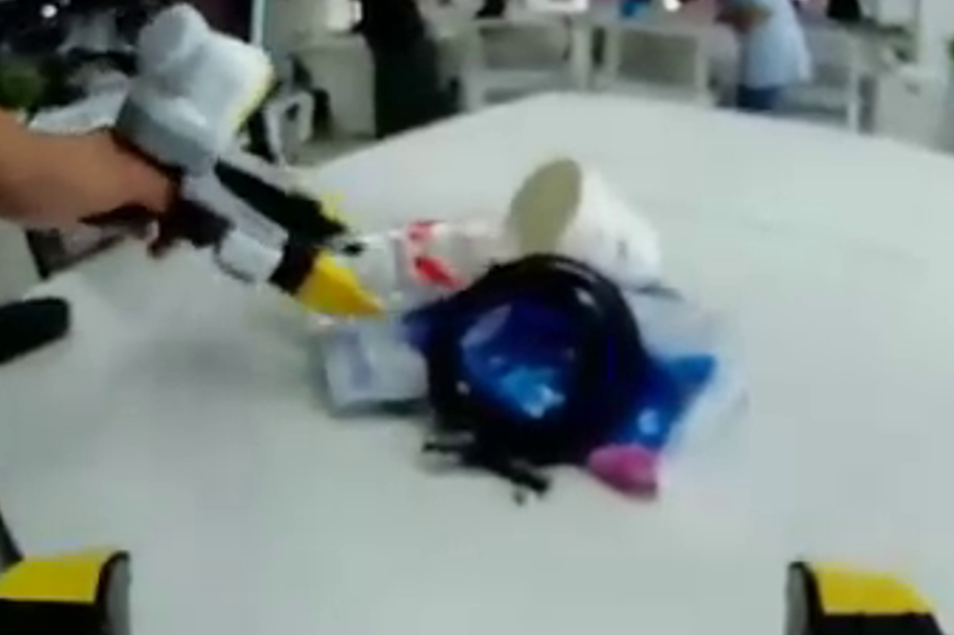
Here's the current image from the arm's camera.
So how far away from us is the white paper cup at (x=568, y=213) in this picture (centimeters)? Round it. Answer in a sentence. The distance between the camera and the white paper cup at (x=568, y=213) comes out to 32 cm.
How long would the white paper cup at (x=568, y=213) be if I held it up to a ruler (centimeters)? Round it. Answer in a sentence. Measured end to end, the white paper cup at (x=568, y=213) is approximately 9 cm.
